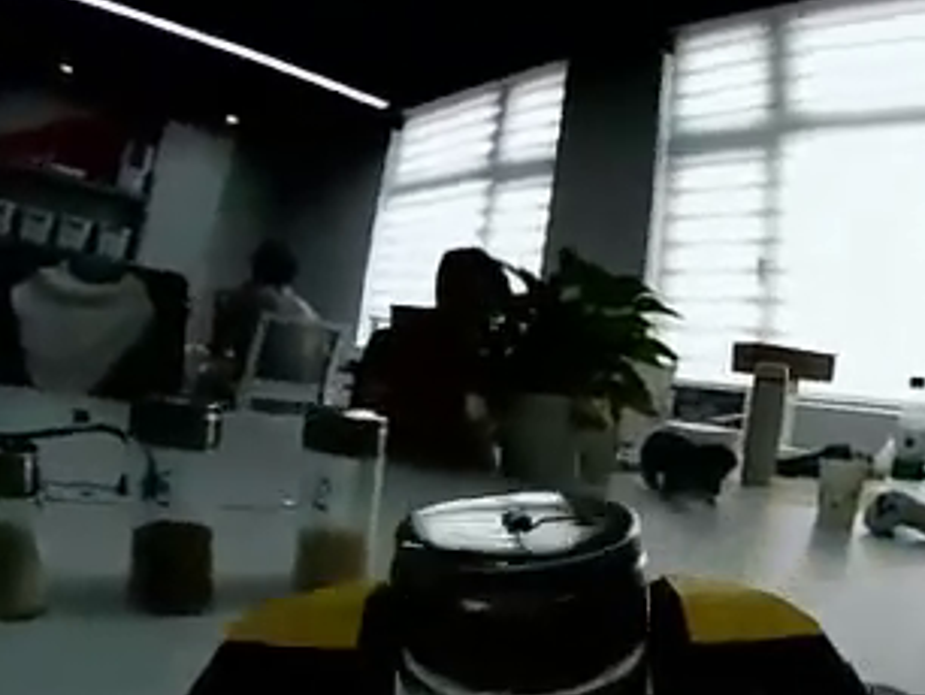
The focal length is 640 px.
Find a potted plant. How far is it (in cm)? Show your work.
Location: (578, 339)
Edges: (497, 370), (642, 370)
Span in pixels = 642 − 497 = 145 px
Actual span ≈ 24.1 cm
Depth = focal length × actual span / span in pixels = 640 × 24.1 / 145 = 106.4 cm
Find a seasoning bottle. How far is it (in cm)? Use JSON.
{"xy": [343, 442], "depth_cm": 36.3}
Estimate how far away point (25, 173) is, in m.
3.584
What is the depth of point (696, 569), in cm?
52.0
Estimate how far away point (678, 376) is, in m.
2.653
